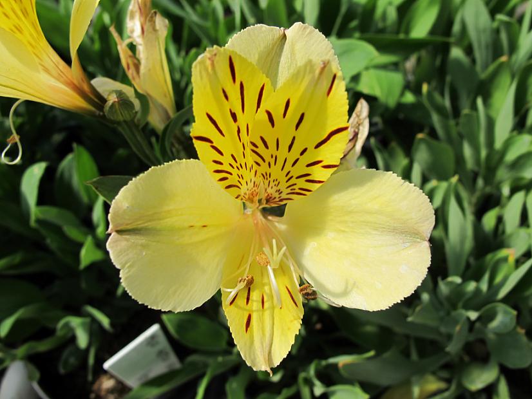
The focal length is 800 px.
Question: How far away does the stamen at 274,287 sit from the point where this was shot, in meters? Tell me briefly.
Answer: The camera is separated from the stamen at 274,287 by 0.174 m.

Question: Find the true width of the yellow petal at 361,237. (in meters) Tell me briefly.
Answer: A gripper closing on the yellow petal at 361,237 needs an opening of about 0.030 m.

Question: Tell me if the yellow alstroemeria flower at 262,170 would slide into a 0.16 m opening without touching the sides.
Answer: Yes.

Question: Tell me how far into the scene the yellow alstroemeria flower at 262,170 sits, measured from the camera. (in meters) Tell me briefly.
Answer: In this image, the depth of the yellow alstroemeria flower at 262,170 is roughly 0.172 m.

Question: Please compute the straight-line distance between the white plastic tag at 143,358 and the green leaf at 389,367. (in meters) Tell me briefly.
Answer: The white plastic tag at 143,358 and the green leaf at 389,367 are 0.076 m apart.

